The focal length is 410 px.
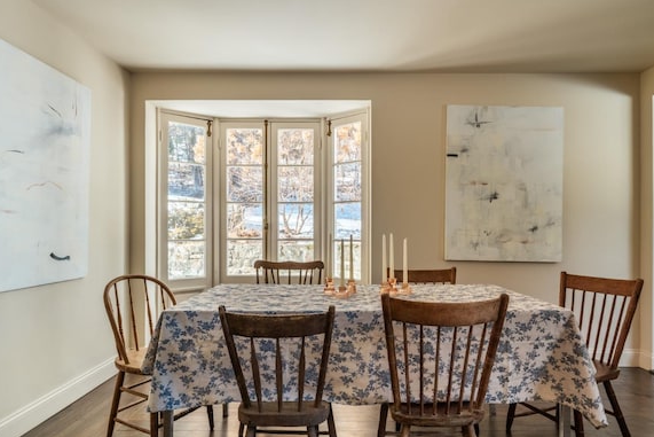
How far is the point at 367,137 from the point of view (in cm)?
362

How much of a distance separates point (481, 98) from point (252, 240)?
2.41m

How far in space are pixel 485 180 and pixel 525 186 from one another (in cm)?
34

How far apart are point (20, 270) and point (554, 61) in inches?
153

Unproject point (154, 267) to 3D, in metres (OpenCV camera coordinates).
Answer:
(-1.51, 0.43, 3.65)

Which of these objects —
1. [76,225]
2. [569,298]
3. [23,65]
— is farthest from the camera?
[569,298]

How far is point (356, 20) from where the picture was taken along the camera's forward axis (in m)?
2.60

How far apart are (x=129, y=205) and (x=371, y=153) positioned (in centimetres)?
208

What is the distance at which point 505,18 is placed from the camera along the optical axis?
2571 mm

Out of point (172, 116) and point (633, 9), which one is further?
point (172, 116)

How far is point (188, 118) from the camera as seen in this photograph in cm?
388

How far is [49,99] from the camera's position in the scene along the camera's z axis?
2.55m

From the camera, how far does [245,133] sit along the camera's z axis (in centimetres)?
402

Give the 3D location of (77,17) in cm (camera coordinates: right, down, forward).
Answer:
(-156, -125, 266)

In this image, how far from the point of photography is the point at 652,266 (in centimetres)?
328

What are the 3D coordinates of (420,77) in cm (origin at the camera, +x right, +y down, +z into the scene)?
(79, -118, 346)

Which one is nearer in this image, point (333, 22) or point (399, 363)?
point (399, 363)

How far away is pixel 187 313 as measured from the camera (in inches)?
66.4

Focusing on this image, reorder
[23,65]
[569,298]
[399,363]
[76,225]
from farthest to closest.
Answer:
[569,298]
[76,225]
[23,65]
[399,363]

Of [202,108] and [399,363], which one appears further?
[202,108]

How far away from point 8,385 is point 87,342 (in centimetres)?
73

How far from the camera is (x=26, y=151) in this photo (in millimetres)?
2354

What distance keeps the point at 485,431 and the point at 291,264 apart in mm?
1534
